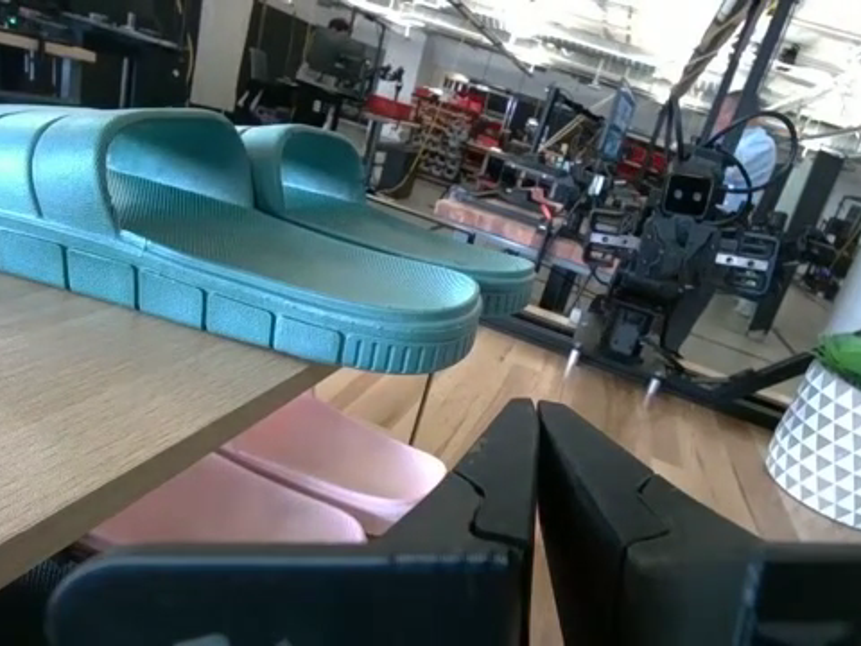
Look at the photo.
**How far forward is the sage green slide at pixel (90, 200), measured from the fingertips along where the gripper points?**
about 10.1 cm

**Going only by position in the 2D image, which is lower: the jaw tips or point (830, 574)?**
point (830, 574)

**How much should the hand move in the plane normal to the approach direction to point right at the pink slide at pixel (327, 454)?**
11.8 cm left; 15.0 cm down

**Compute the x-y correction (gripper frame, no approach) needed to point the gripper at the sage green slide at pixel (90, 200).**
14.7 cm left; 3.0 cm up

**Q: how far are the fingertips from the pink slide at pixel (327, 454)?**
about 29.9 cm

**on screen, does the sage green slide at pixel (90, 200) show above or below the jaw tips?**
above

